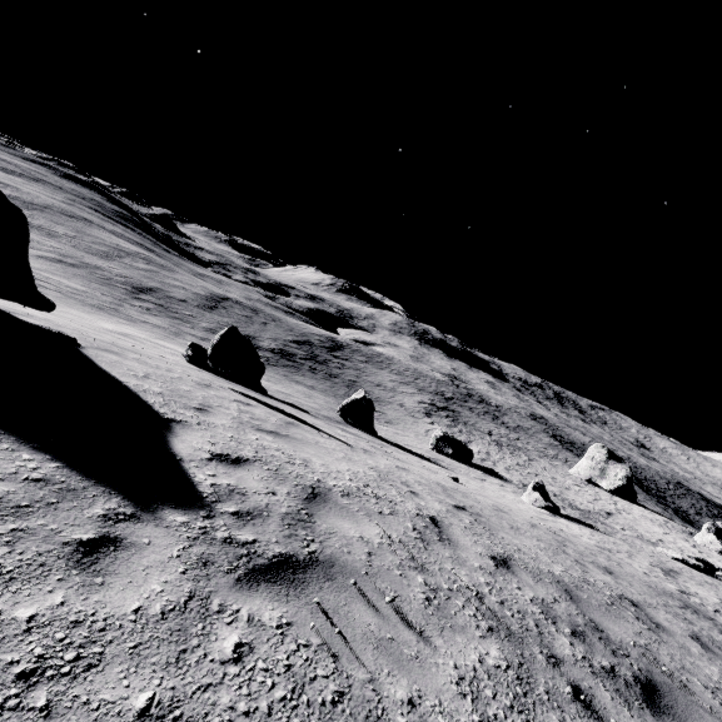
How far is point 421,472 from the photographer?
1137cm

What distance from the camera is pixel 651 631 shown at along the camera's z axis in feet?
20.5

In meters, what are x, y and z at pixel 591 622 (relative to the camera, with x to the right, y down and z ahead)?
(2.97, 3.40, 5.40)

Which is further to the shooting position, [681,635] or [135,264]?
[135,264]

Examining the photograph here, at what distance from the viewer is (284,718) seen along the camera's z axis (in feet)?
6.75

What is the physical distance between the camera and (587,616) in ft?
18.2

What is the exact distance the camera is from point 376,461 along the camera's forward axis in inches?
363

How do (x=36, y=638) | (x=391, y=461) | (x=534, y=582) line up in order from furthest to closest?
(x=391, y=461), (x=534, y=582), (x=36, y=638)

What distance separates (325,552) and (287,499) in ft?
2.96

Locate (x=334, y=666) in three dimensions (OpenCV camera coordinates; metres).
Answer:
(-0.17, 1.91, 2.54)

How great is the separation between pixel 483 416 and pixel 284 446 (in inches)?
2382

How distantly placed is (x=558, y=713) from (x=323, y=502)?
2791 millimetres

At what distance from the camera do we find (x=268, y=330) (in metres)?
51.2

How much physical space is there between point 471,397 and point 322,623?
244 ft

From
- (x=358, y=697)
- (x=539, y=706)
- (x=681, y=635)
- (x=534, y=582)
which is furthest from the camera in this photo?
(x=681, y=635)

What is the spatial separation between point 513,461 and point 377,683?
141 feet

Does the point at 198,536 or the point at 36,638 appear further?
the point at 198,536

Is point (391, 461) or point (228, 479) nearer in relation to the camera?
point (228, 479)

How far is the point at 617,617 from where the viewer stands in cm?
610

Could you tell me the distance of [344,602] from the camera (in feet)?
10.5

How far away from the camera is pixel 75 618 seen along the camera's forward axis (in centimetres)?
202

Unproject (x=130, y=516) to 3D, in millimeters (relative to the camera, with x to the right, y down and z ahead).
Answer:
(-1743, 1176, 2990)

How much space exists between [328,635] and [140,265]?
60320mm
